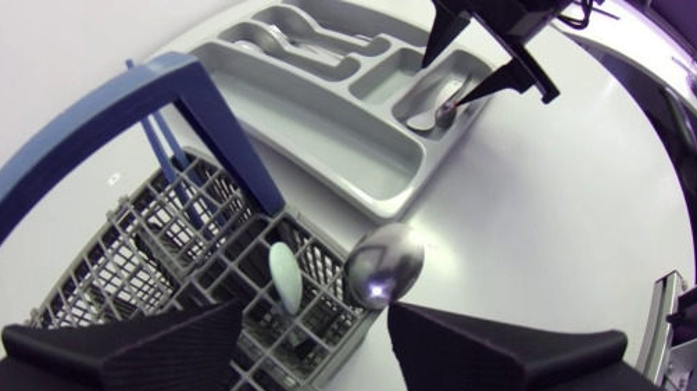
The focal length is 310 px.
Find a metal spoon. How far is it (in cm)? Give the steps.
Pixel: (385, 264)
Opposite edges: (353, 297), (416, 234)
Size in pixels = √((416 - 353)² + (297 - 234)²) = 89 px
Actual size ≈ 3.3 cm
Distance from the camera = focal length × actual size / size in pixels = 310 × 3.3 / 89 = 11.5 cm
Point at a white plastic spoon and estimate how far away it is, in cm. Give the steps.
Pixel: (283, 277)
Opposite edges: (279, 241), (294, 313)
Size in pixels = √((294 - 279)² + (313 - 241)²) = 74 px
Actual size ≈ 2.6 cm
Distance from the camera = focal length × actual size / size in pixels = 310 × 2.6 / 74 = 10.9 cm
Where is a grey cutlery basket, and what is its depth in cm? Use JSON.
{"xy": [133, 250], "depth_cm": 14.4}
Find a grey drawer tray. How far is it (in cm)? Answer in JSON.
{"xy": [342, 139], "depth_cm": 32.0}
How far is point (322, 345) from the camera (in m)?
0.115
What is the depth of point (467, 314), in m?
0.225
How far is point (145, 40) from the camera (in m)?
0.481
